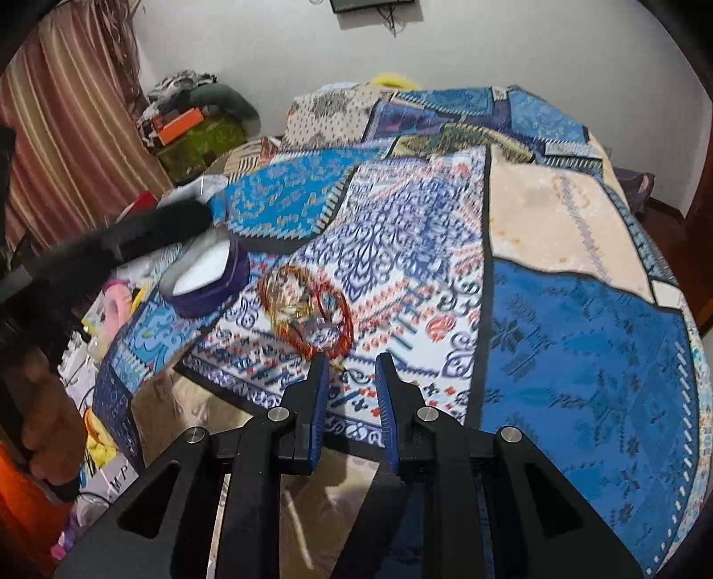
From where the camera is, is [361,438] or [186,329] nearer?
[361,438]

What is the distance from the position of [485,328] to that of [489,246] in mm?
71

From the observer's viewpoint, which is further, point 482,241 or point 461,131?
point 461,131

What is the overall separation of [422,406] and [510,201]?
21.1 centimetres

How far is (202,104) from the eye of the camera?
45.29 inches

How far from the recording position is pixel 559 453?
0.074 m

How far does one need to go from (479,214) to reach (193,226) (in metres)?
0.202

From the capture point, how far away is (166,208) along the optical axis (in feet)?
0.257

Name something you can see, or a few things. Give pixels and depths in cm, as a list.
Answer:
- beige floor (312, 481): 8.8 cm

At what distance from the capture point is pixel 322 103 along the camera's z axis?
55.7cm

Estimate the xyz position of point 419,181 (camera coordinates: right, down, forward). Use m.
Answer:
(0.062, -0.097, 0.216)

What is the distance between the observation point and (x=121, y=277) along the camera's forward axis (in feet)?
2.219

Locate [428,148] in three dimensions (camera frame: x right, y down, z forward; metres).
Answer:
(0.127, -0.230, 0.374)

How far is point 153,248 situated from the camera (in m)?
0.076

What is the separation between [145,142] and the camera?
121.5 cm

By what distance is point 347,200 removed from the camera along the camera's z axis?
11.75 inches

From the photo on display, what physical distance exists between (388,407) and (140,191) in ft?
6.618
